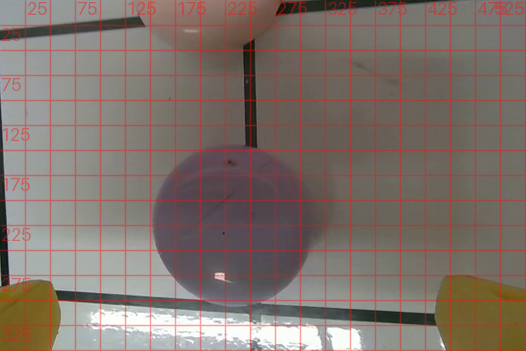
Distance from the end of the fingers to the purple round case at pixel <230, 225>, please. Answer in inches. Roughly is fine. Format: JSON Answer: {"value_in": 1}
